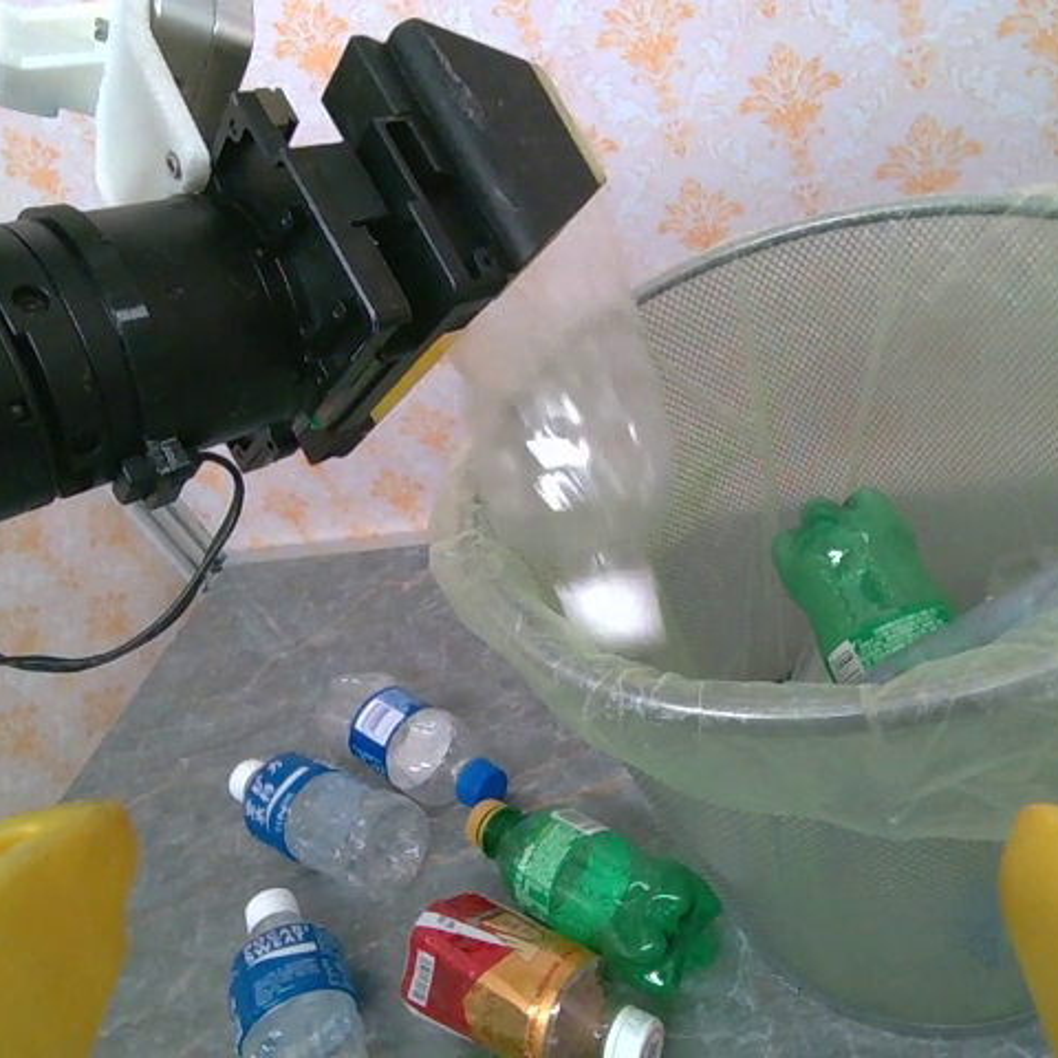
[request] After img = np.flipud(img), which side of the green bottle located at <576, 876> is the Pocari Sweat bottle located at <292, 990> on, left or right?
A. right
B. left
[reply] B
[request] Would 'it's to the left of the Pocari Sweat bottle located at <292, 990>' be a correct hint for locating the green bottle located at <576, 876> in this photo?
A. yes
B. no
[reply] B
